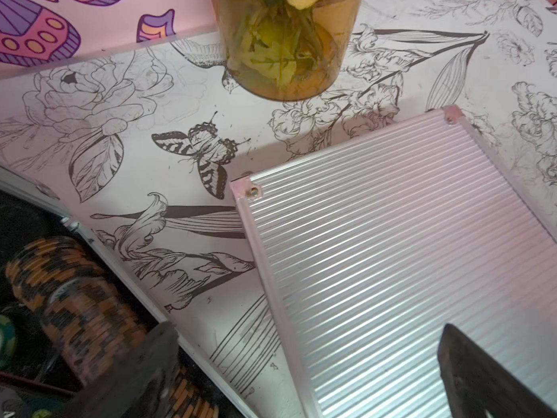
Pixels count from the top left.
Operator: Determine if the end effector, advanced 41 mm along its pointing direction, would still be short of the silver ribbed case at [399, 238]. Answer yes or no.
Robot: yes
Operator: Estimate the left/right move needed to align the gripper with the silver ribbed case. Reply in plain English.
Robot: Roughly 61 mm to the right for the silver ribbed case.
